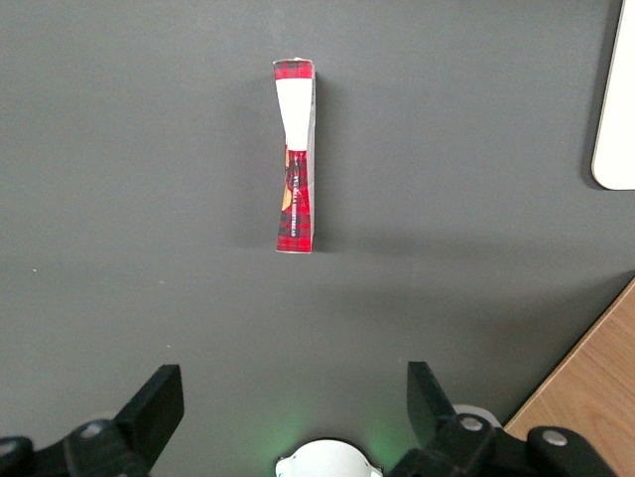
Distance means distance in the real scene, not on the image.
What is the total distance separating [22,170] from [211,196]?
0.28 m

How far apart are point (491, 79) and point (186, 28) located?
1.272 feet

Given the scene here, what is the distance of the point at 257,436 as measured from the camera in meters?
0.67

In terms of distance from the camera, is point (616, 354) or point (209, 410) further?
point (209, 410)

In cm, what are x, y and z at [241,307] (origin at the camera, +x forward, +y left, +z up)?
(59.3, 12.1, -9.8)

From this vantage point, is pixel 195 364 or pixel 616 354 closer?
pixel 616 354

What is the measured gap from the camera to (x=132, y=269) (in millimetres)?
584

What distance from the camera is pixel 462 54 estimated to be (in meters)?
0.47

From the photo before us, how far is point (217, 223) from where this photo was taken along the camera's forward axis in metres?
0.56

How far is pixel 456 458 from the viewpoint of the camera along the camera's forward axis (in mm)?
87

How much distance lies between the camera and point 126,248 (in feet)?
1.89

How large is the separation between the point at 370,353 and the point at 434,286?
0.14 m

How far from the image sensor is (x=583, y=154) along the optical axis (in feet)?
1.63

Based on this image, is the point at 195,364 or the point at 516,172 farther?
the point at 195,364

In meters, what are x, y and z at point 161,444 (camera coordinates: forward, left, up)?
(0.128, 0.053, -0.067)

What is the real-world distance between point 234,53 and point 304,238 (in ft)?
0.84

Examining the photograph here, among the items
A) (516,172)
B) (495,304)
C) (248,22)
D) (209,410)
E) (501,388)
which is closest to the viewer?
(248,22)

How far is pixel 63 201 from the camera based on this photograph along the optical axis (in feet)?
1.83

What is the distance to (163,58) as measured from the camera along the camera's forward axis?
19.35 inches

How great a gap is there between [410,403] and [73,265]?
60.8 cm

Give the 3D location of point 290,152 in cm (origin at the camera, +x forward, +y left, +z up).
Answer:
(41.5, 3.2, 9.8)

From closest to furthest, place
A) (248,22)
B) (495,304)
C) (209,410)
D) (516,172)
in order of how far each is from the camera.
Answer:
(248,22)
(516,172)
(495,304)
(209,410)

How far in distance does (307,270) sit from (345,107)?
0.23 metres
